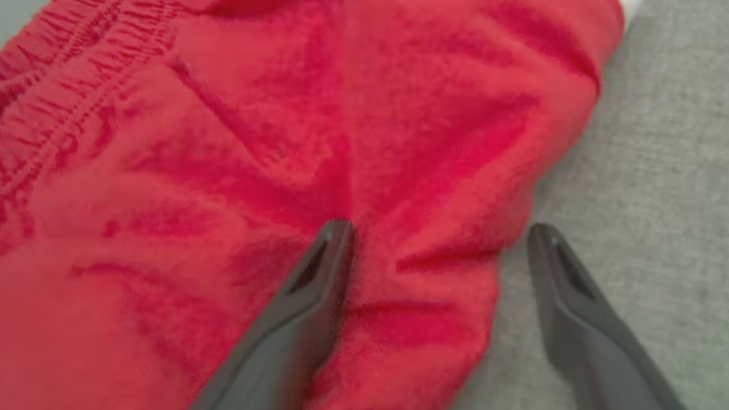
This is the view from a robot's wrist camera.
**Question:** quick q: the garment at pixel (224, 161) under 5 cm from the cam? Answer in JSON.
**Answer:** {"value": false}

**Question:** Give the depth of the spot at pixel (645, 254) relative to the camera. [cm] Roughly is fine. Answer in JSON.
**Answer:** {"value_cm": 8}

**Question:** Which has the larger distance to the camera, the spot at pixel (301, 39) or the spot at pixel (687, 255)? Answer in JSON.
**Answer:** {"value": "spot at pixel (301, 39)"}

**Question:** Say the depth of the spot at pixel (148, 299). [cm] Roughly is fine. Answer in JSON.
**Answer:** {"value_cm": 10}

**Question:** What's the distance from my viewpoint to the spot at pixel (133, 265)? [cm] Roughly is fine. Answer in JSON.
**Answer:** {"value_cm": 10}

**Question:** Checking: how far is the spot at pixel (385, 335) from the garment at pixel (224, 161)? [cm] Roughly is fine. Answer in JSON.
**Answer:** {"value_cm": 5}

**Question:** distance from camera to the spot at pixel (385, 335)? [cm] Roughly is fine. Answer in JSON.
**Answer:** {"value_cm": 8}

